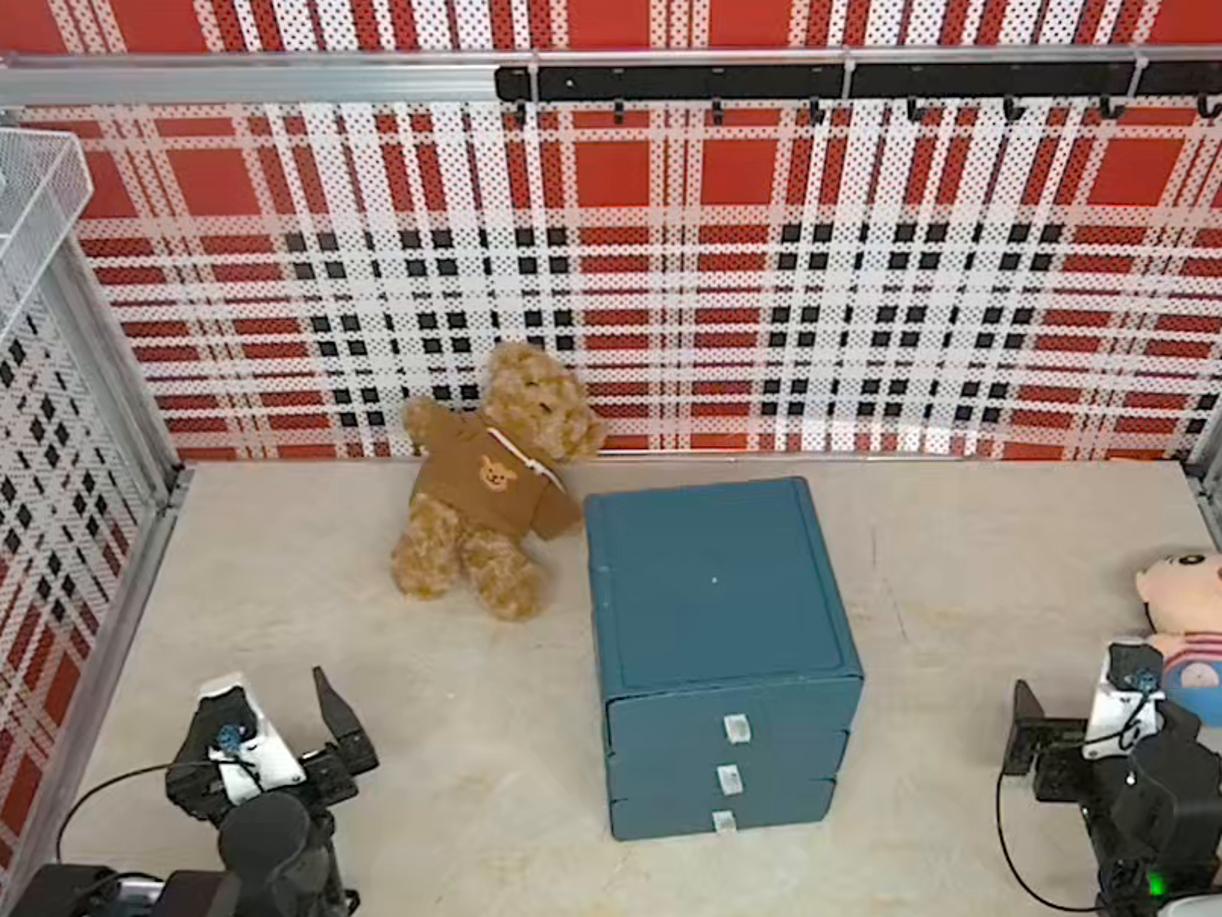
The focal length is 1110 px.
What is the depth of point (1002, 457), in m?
1.277
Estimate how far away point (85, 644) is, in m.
1.138
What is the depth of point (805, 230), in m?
1.070
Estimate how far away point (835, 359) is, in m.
1.204
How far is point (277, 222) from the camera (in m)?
1.048
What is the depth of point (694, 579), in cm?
84.9
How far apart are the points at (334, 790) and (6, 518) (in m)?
0.432
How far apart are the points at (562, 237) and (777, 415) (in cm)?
34.0
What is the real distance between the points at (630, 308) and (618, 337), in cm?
4.4
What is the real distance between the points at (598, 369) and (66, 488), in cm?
55.2
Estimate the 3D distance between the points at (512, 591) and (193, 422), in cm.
46.2
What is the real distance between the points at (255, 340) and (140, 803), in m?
0.543
